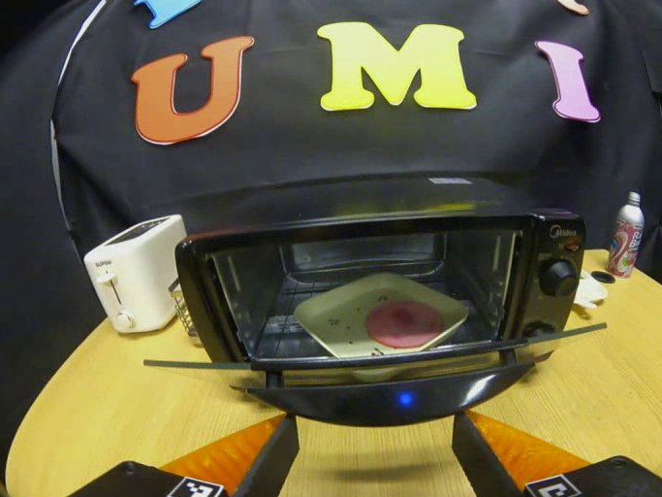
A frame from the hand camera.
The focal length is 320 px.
the black electric oven seen at x=539, y=253 distance from lens = 187 mm.
estimated depth of the white toaster seen at x=137, y=273 = 364 mm.
farther from camera (the wooden table seen at x=634, y=400 vs point x=299, y=285) = Point x=299, y=285.
